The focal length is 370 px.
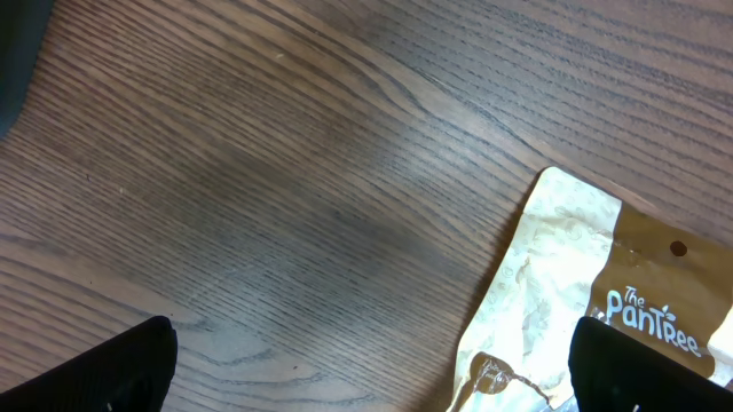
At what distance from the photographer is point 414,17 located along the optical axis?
0.563ft

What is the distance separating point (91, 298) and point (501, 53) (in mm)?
245

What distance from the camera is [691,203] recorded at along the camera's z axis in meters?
0.19

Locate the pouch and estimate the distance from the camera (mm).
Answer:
[596, 286], 179 mm

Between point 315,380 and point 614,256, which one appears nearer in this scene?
point 614,256

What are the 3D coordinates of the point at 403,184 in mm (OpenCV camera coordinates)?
(18, -11, 187)

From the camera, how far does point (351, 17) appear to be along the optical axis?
6.73 inches

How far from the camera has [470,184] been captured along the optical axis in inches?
7.38

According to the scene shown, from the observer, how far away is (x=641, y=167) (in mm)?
187

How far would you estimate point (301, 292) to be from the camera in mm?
198

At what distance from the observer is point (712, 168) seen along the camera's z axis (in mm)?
187

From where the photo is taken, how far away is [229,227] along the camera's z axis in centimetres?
19.0

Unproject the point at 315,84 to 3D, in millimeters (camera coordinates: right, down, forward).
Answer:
(-25, -58, 177)

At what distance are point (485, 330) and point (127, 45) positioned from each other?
0.737ft

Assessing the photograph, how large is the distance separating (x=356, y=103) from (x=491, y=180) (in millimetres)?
77

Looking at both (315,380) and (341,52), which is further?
(315,380)

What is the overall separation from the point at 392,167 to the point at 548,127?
79 mm
